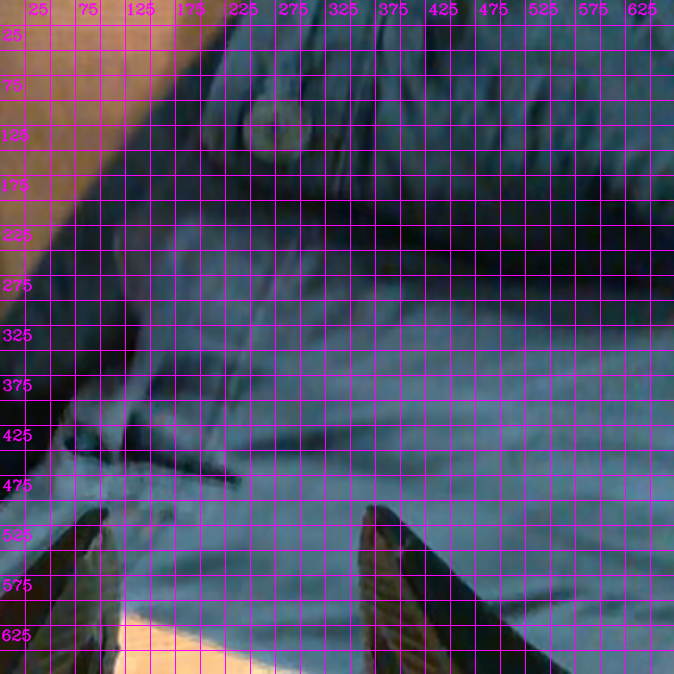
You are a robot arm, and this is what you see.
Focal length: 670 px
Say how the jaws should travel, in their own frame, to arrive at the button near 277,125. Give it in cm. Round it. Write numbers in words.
Right: one centimetre, then up: four centimetres, then forward: twelve centimetres
